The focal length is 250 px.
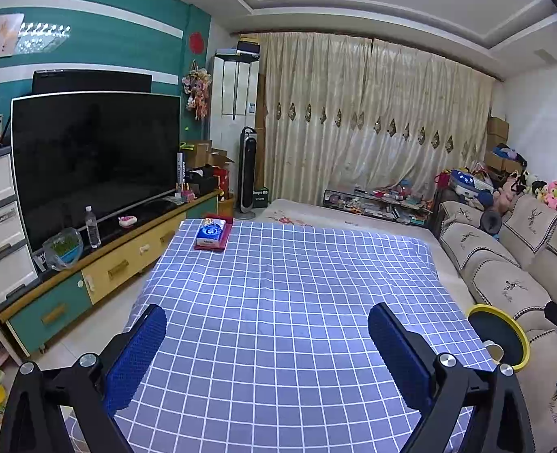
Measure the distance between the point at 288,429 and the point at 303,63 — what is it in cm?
320.0

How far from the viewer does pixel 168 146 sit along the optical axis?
1.85 meters

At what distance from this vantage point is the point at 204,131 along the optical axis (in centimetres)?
255.6

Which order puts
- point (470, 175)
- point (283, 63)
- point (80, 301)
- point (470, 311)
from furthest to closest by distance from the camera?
point (283, 63) → point (470, 175) → point (80, 301) → point (470, 311)

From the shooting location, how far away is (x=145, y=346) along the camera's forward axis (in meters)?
0.08

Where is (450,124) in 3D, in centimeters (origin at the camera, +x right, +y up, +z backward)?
(207.4, 124.1, -227.7)

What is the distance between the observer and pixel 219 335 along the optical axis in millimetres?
319

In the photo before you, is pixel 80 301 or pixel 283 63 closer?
pixel 80 301

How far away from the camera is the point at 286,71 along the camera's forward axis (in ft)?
8.56

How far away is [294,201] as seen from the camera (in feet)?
10.30

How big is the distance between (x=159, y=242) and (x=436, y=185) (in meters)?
2.99

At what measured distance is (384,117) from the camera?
2552 mm

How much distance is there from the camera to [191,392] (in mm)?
228

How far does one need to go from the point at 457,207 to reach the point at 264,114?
2389mm

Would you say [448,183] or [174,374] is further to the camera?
[448,183]

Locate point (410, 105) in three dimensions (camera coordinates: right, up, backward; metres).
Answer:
(1.561, 1.428, -2.378)

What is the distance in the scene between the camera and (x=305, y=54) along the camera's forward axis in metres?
2.48

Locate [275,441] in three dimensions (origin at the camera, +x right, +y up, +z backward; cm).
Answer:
(0.1, -21.9, -18.5)

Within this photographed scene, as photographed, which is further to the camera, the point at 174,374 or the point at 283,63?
the point at 283,63

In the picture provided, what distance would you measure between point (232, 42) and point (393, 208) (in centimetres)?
290.6

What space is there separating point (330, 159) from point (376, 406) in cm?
291.8

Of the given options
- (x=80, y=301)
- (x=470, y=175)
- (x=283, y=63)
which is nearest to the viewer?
(x=80, y=301)

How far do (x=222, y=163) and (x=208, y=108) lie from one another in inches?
25.16
